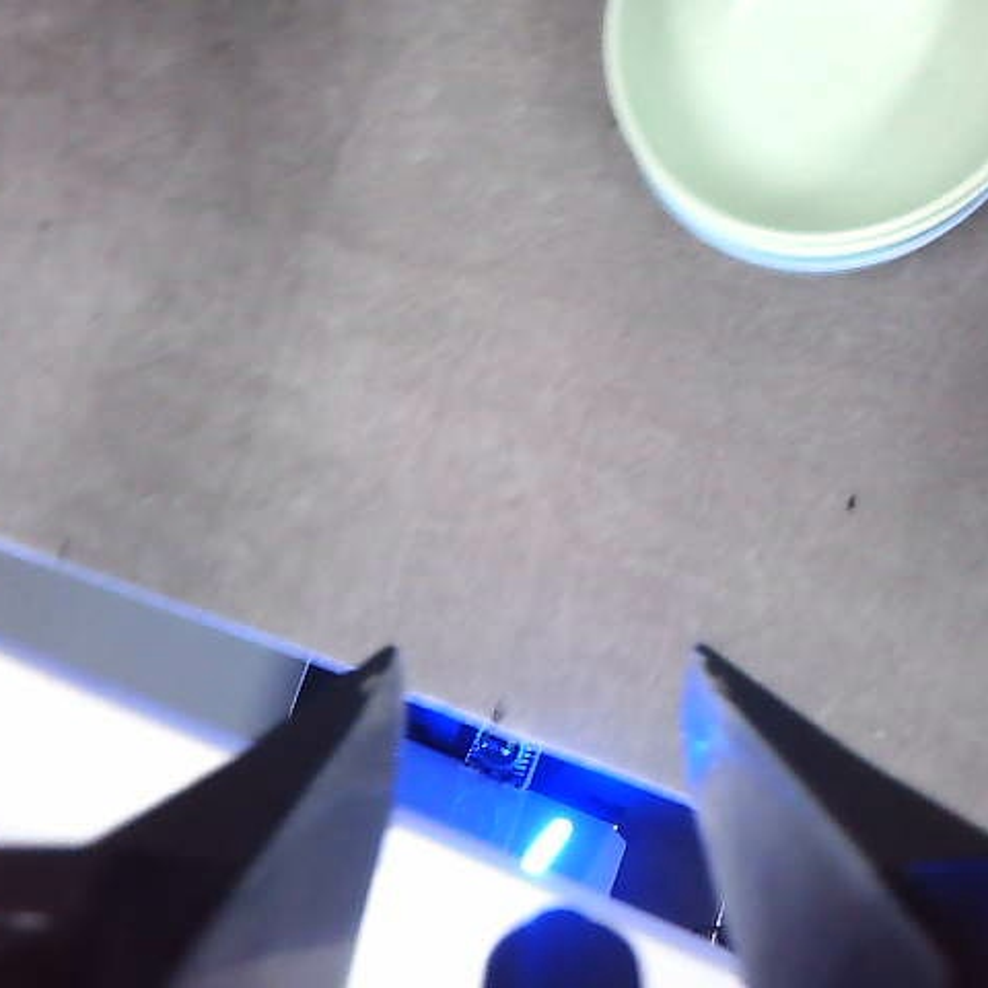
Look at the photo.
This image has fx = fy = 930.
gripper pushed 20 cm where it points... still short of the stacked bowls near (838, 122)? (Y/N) Y
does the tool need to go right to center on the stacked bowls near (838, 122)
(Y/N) Y
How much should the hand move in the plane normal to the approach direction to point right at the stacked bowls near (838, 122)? right 11.2 cm; up 7.5 cm
